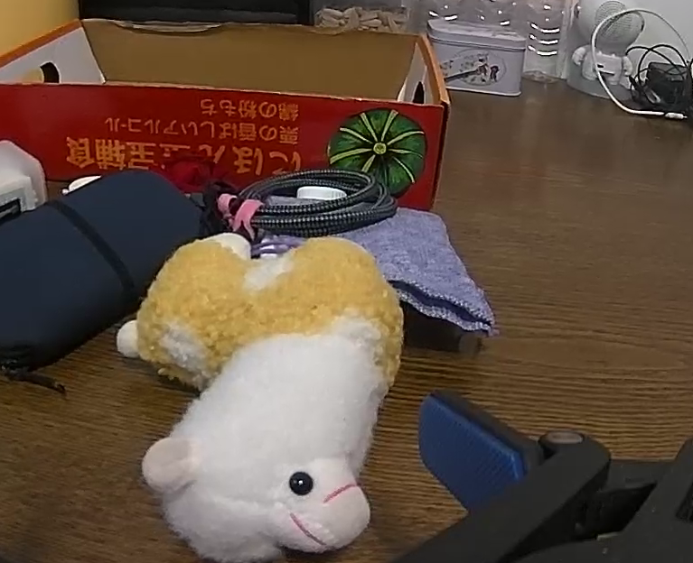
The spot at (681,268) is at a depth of 0.394 m.
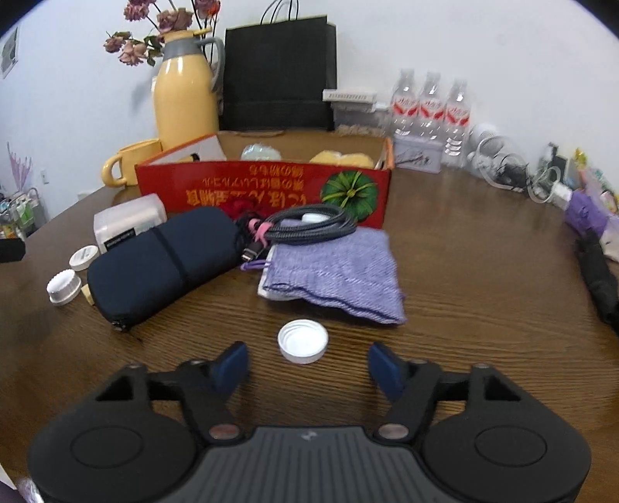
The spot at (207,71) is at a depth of 0.453 m.
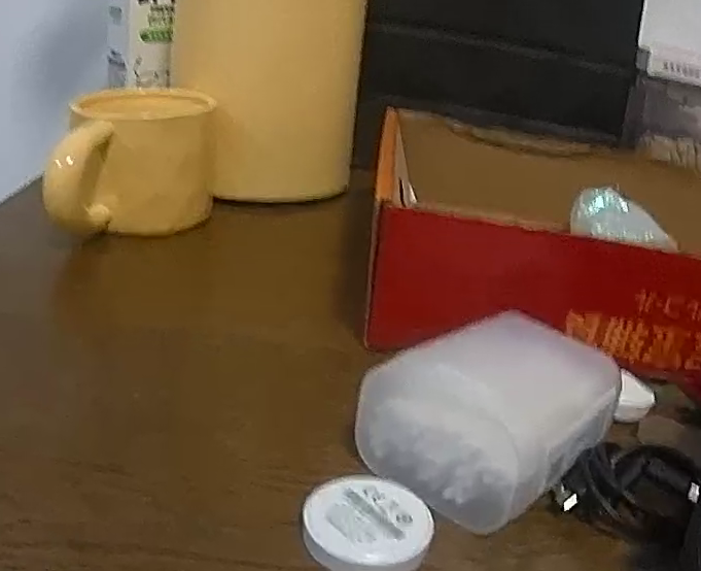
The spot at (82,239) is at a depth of 0.459 m.
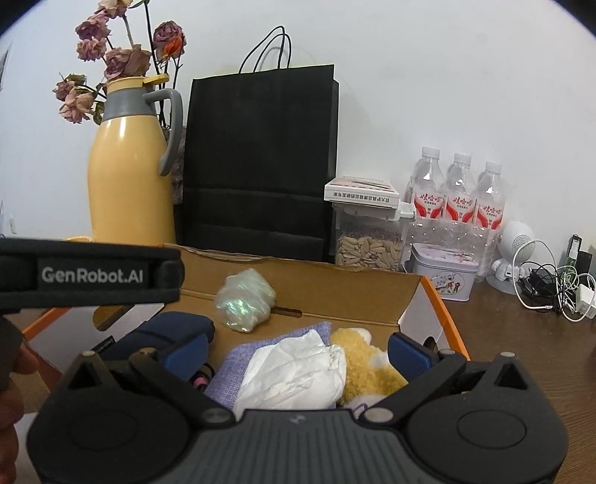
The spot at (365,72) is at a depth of 0.403 m.
